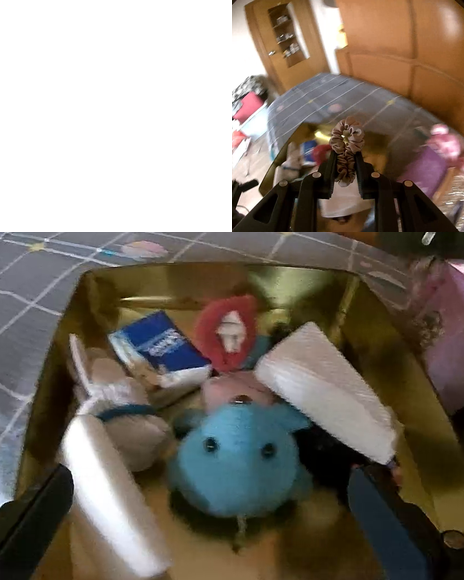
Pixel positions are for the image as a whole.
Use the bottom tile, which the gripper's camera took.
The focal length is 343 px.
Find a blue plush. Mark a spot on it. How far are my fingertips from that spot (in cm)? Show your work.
Where the fingertips would meet: at (209, 456), depth ≈ 13.1 cm
Blue plush: at (241, 463), depth ≈ 18.0 cm
Forward = object depth - fingertip depth = 18.0 - 13.1 = 4.9 cm
Right of the fingertips ≈ 1.7 cm
Down from the fingertips ≈ 1.7 cm
Distance = √(forward² + right² + down²) = √(4.9² + 1.7² + 1.7²) = 5.5 cm
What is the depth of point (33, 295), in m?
0.36
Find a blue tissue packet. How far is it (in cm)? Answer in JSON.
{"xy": [158, 348], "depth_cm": 26.6}
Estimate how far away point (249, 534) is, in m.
0.20
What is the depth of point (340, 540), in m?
0.20
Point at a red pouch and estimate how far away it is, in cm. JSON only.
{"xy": [227, 329], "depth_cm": 24.6}
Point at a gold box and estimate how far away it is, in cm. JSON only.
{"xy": [47, 368], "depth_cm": 22.3}
